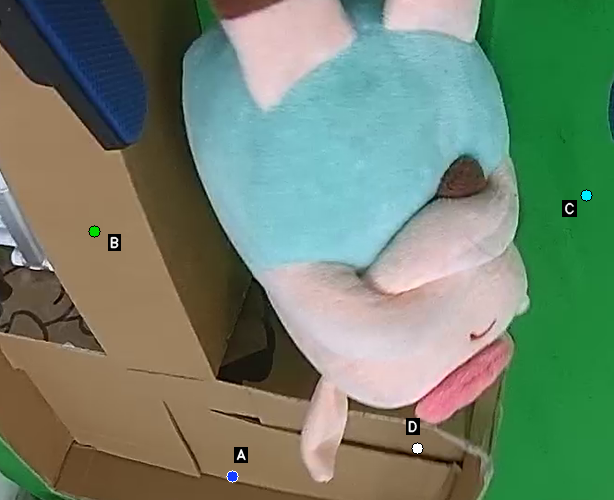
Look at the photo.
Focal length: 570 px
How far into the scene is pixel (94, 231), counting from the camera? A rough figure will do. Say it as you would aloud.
Nineteen centimetres.
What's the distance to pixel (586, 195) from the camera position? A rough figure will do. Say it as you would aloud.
Twenty-one centimetres.
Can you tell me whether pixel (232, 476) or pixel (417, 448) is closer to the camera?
Pixel (417, 448).
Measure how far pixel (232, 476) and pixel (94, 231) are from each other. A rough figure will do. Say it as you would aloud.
Forty-two centimetres.
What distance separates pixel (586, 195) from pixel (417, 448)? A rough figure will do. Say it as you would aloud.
Twenty-six centimetres.
